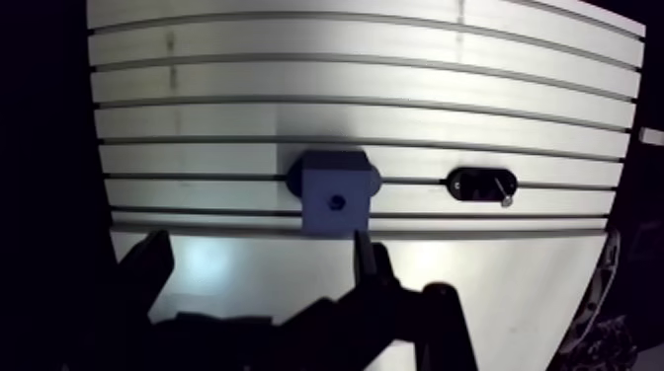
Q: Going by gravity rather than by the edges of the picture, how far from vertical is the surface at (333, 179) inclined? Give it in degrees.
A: 89
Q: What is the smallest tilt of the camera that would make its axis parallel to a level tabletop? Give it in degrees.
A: 69
